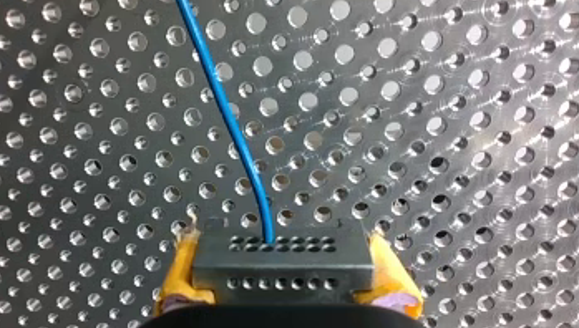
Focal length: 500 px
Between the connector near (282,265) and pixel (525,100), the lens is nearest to the connector near (282,265).
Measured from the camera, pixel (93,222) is 28 cm away.
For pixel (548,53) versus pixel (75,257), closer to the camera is pixel (548,53).
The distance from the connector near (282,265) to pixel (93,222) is 20 cm.
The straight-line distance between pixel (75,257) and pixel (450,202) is 21 cm.
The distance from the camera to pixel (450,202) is 26 cm.
